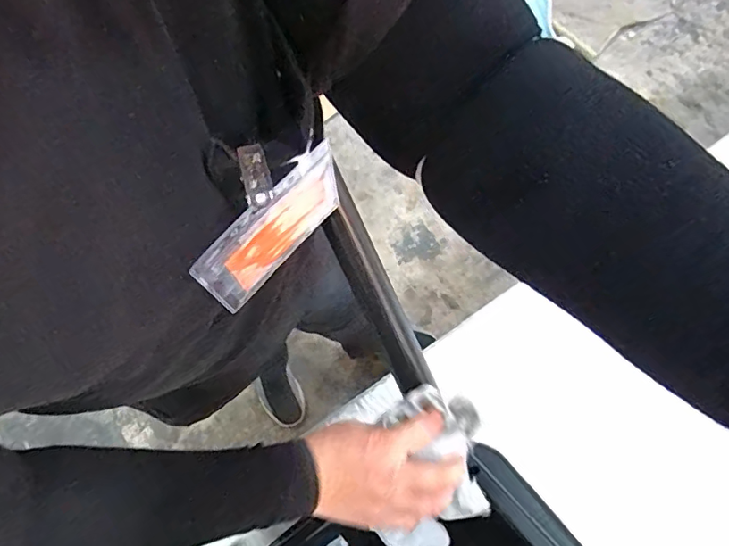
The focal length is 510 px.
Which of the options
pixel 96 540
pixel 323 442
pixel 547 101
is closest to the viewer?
pixel 547 101

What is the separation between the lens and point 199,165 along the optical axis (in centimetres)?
21.3

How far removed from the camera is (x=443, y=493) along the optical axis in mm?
422

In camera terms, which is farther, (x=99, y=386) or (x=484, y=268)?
(x=484, y=268)

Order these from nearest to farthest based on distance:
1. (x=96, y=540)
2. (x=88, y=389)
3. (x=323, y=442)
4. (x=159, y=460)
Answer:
(x=88, y=389), (x=96, y=540), (x=159, y=460), (x=323, y=442)

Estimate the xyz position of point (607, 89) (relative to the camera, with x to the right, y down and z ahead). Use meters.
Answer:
(0.101, -0.077, 0.215)

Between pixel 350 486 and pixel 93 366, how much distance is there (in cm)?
24.3

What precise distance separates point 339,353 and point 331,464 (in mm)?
909

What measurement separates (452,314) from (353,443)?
0.98 m

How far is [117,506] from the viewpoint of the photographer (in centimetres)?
34.4

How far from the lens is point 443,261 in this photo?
140.6 cm

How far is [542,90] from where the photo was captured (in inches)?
8.74

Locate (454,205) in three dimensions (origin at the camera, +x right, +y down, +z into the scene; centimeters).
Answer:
(4.4, -3.3, 25.0)

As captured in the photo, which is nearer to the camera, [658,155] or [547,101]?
[658,155]

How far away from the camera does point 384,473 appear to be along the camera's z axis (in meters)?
0.42

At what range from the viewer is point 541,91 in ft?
0.73

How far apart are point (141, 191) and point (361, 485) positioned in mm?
307

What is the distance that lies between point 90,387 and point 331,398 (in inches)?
42.75

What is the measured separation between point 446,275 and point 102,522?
1144 mm

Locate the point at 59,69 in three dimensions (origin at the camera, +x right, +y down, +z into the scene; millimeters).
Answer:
(-98, -66, 159)

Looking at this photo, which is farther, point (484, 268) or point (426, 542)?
point (484, 268)

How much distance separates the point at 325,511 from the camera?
418mm

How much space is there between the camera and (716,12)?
1662 mm
